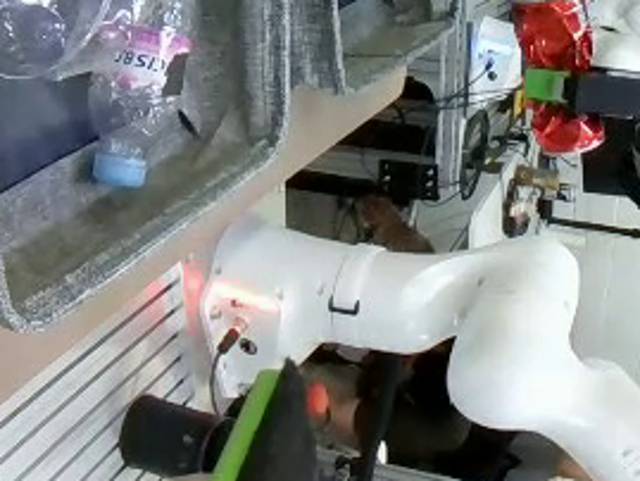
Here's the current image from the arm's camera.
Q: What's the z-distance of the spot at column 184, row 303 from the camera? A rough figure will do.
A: 0.94 m
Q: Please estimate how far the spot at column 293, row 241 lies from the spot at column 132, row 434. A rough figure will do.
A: 0.28 m
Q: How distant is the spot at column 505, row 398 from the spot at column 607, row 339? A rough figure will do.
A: 3.30 m
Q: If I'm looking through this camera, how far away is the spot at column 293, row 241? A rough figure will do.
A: 0.97 m
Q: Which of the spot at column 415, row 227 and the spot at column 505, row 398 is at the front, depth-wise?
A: The spot at column 505, row 398
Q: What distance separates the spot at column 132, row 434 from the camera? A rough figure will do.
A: 0.86 m
